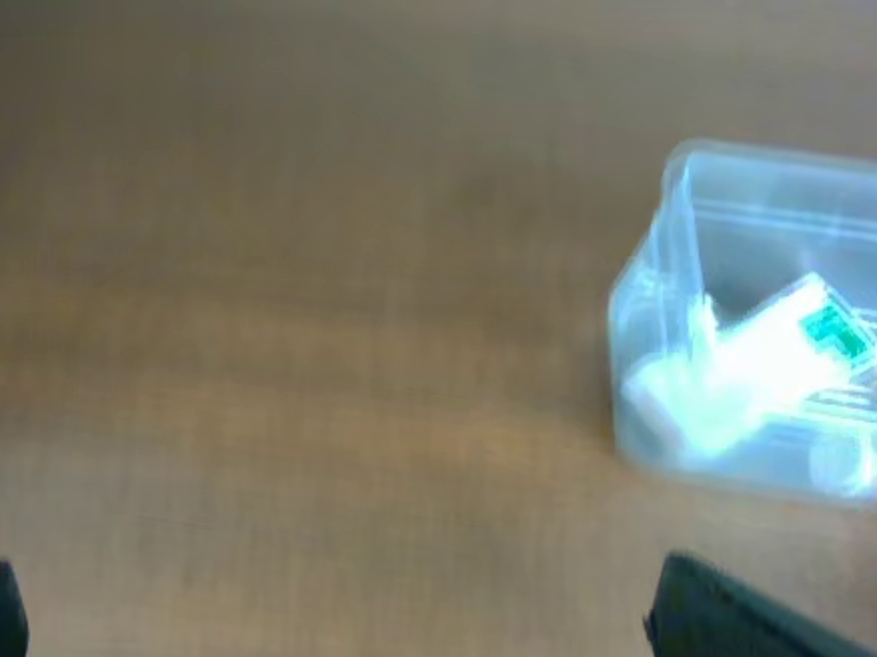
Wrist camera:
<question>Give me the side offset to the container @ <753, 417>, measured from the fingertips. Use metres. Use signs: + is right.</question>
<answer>0.156</answer>
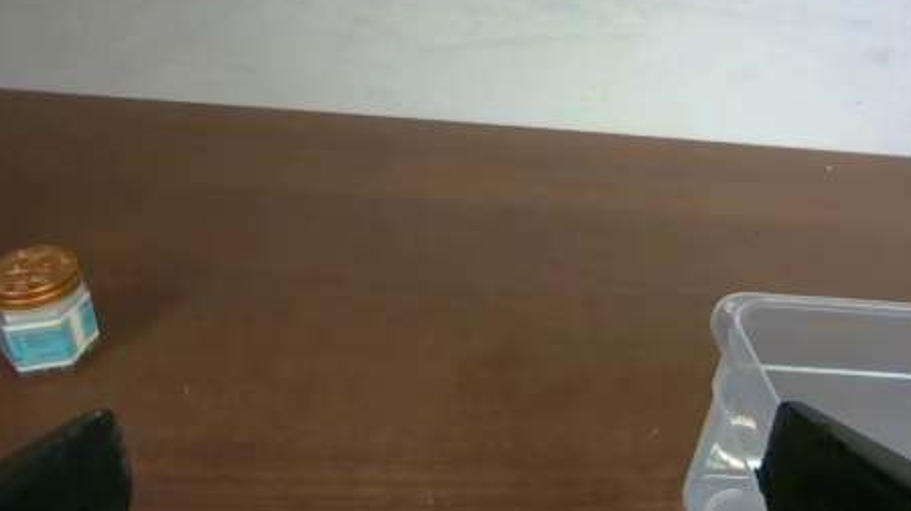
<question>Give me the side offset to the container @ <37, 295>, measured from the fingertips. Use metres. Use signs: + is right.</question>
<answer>-0.190</answer>
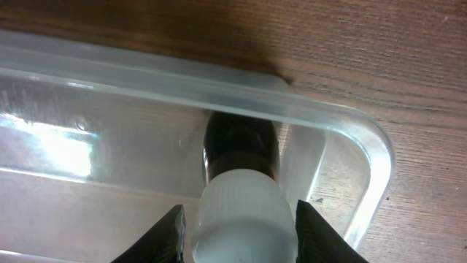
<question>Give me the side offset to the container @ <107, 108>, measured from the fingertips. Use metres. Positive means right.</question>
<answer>-0.091</answer>
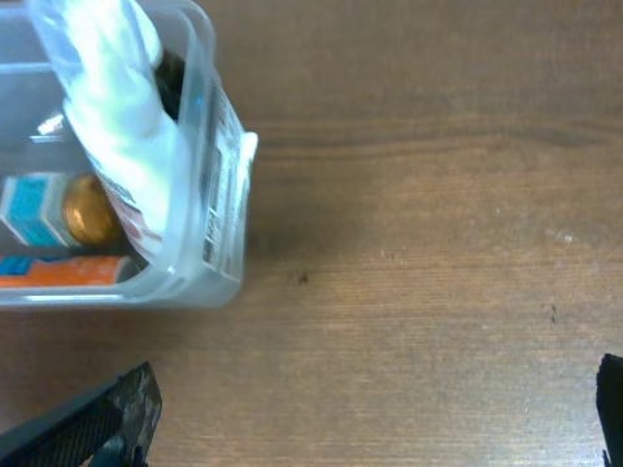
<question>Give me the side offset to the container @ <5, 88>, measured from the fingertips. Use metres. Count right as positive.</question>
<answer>-0.196</answer>
